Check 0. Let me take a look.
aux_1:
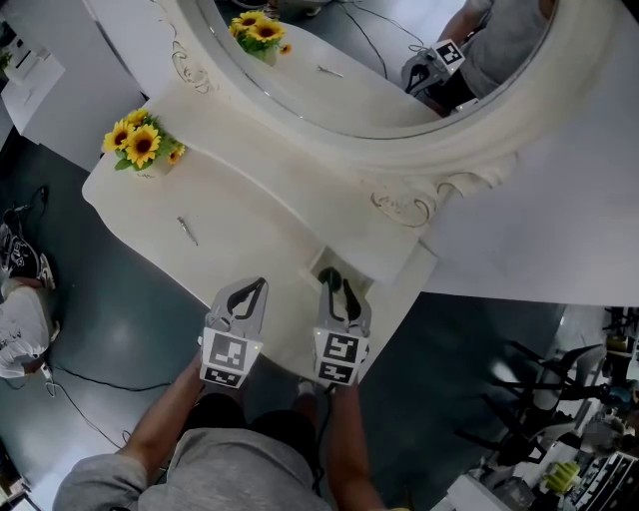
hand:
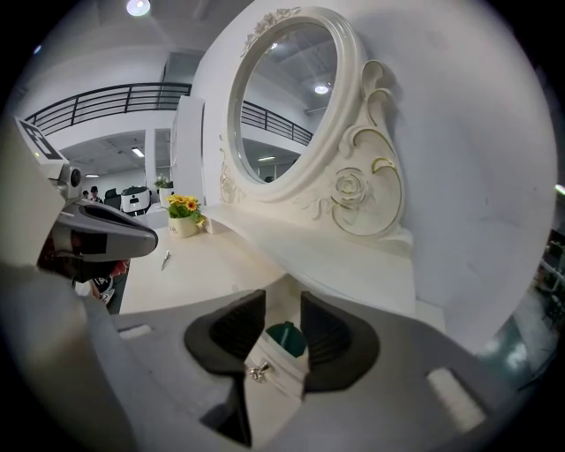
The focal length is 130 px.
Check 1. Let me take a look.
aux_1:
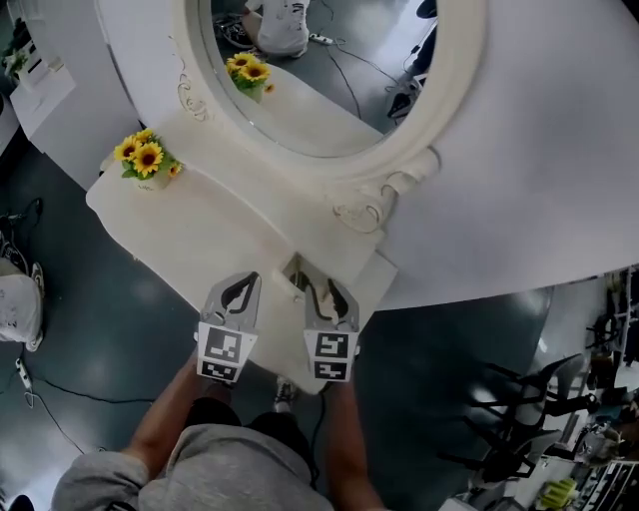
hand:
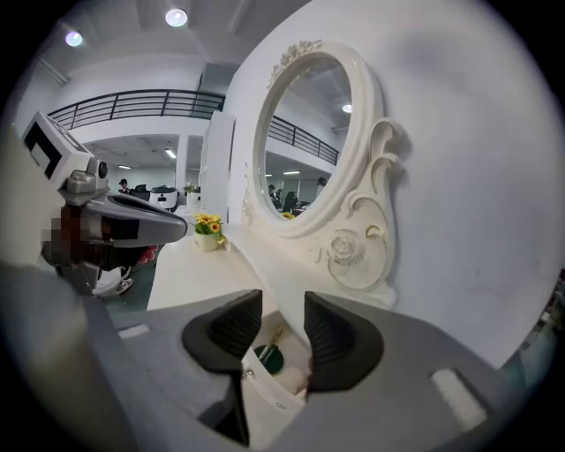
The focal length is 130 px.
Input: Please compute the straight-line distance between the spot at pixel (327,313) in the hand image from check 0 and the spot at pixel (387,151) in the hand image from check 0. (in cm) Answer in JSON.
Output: {"value_cm": 22}
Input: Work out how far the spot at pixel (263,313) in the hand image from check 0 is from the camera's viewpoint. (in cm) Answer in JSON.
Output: {"value_cm": 9}
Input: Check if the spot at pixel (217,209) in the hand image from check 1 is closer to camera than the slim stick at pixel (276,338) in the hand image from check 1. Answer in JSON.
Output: {"value": false}
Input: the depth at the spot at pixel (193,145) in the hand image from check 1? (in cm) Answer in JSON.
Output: {"value_cm": 283}
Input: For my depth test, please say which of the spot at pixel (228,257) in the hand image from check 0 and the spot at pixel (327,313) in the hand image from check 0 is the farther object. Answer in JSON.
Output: {"value": "spot at pixel (228,257) in the hand image from check 0"}
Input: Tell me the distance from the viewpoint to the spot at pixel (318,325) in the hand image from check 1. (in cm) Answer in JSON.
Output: {"value_cm": 8}
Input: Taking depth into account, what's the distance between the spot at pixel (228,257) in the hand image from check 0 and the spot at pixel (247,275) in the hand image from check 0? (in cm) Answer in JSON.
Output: {"value_cm": 10}
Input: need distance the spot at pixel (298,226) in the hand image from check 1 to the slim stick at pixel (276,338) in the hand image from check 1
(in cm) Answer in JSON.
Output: {"value_cm": 25}
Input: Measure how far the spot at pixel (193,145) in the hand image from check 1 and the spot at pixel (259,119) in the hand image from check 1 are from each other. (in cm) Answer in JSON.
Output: {"value_cm": 371}
